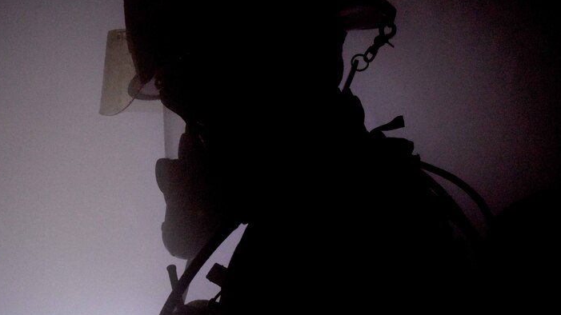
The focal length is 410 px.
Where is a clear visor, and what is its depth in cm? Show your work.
Position in the image: (124, 80)
Endpoints: (109, 31), (133, 110)
Size in the image = √((133 − 109)² + (110 − 31)²) = 83 px
Real size ≈ 10.8 cm
Distance = focal length × real size ÷ size in the image = 410 × 10.8 ÷ 83 = 53.3 cm
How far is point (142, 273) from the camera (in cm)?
73.6
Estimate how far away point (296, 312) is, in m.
0.340
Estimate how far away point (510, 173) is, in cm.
61.2
